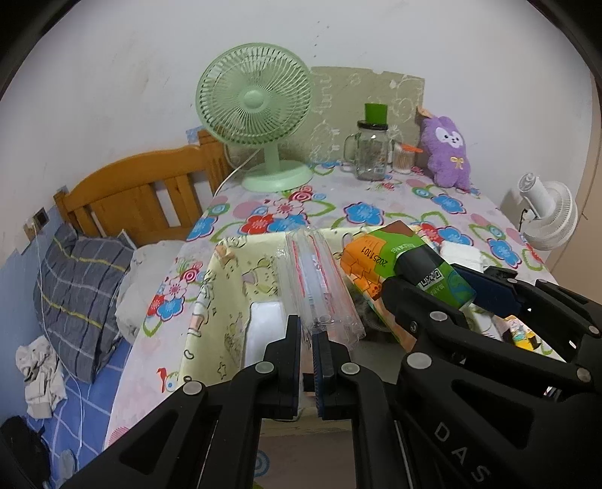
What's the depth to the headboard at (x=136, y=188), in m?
0.618
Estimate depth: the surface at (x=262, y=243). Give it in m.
0.203
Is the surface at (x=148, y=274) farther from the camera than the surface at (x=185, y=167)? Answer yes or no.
No
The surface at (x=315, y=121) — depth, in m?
0.541
